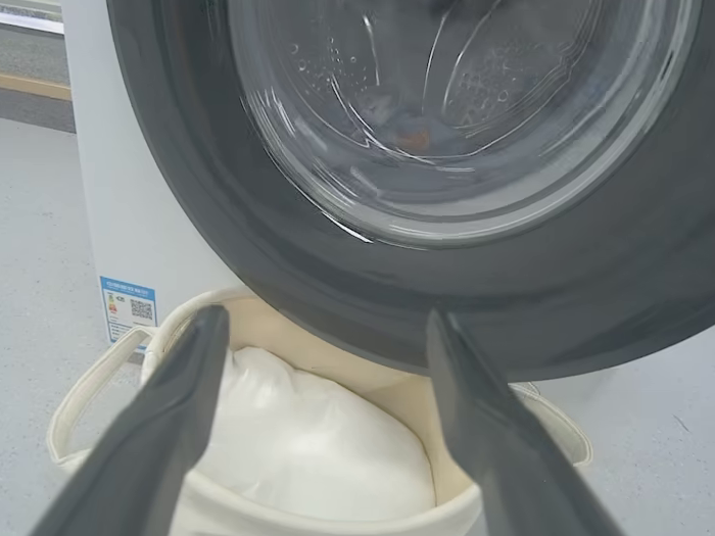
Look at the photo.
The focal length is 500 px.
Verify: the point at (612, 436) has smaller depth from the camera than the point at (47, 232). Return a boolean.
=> True
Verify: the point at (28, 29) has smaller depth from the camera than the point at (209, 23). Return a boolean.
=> False
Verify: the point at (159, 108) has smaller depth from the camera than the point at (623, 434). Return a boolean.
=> True
